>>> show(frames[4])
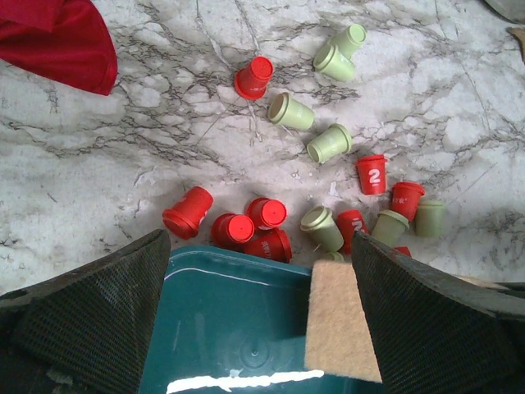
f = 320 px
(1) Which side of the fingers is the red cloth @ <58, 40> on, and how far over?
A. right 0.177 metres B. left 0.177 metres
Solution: B
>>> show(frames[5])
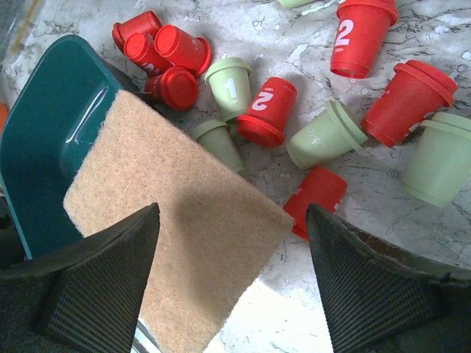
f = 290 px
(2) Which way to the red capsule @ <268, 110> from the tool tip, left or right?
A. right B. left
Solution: A
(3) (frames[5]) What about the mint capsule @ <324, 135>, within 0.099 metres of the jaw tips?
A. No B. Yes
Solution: B
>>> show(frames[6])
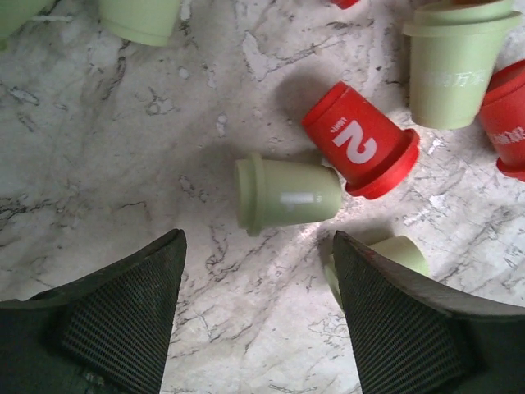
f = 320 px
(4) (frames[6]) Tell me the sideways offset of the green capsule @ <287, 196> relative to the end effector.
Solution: Right 0.016 metres.
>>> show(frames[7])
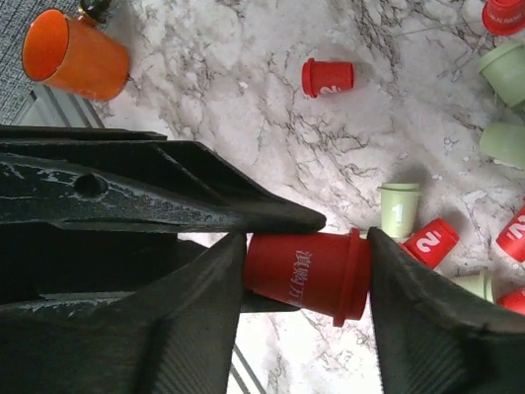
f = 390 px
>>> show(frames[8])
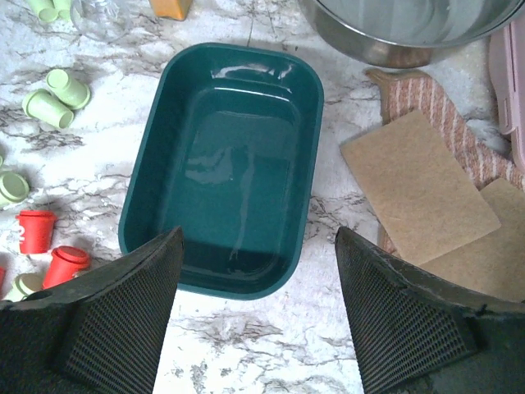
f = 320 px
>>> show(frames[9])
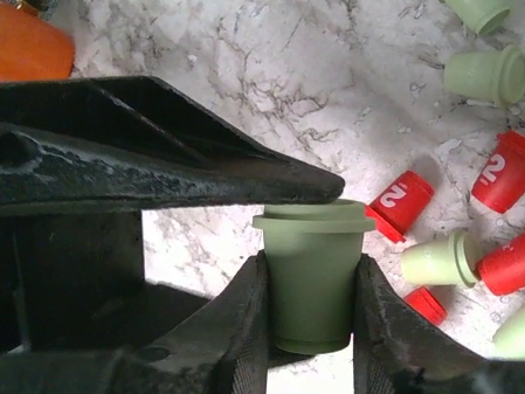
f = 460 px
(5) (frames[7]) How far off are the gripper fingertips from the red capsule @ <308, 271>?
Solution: 0.018 metres.
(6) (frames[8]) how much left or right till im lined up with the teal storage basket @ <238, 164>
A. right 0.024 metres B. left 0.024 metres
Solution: B
